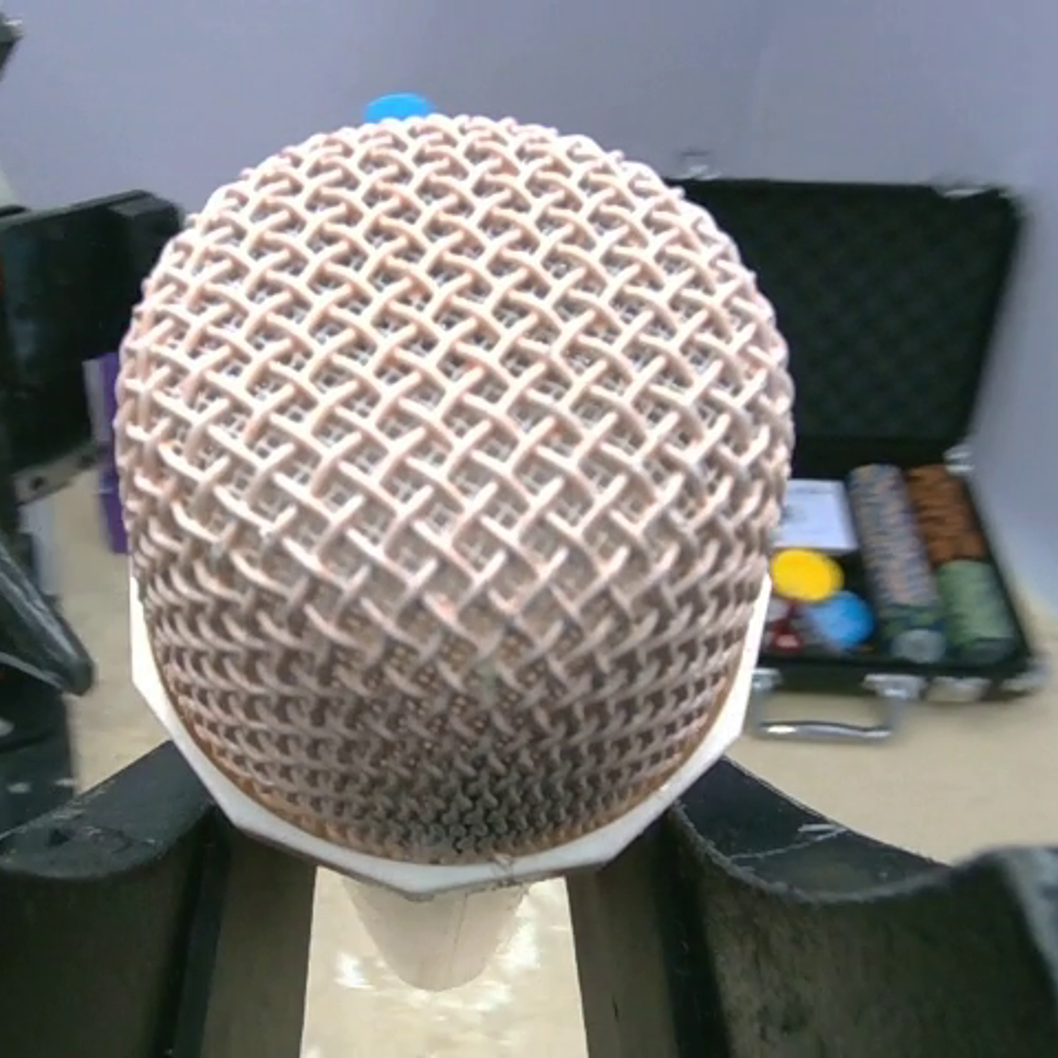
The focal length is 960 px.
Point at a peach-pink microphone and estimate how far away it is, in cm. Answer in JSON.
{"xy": [457, 384], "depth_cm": 6.6}
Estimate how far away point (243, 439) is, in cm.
6.7
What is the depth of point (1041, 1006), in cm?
3.1
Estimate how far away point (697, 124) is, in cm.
93.8
